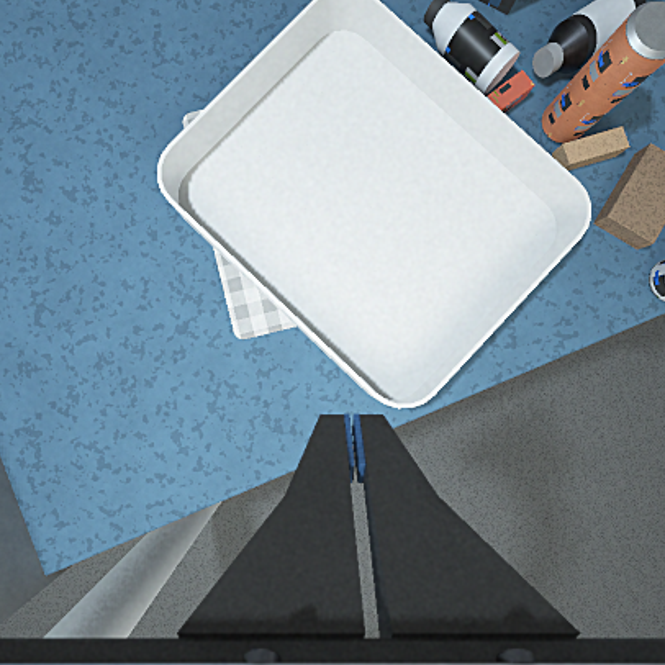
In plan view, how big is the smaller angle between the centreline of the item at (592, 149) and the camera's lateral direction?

17 degrees

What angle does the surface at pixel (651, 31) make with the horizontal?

0 degrees

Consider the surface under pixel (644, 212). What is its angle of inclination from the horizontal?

0 degrees

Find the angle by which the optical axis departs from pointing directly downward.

6 degrees

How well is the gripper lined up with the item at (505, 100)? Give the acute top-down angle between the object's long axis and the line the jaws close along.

37 degrees

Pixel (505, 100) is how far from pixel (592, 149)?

11.5 cm

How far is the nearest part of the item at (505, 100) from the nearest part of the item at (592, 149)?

7.4 cm

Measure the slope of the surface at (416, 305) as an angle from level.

0 degrees

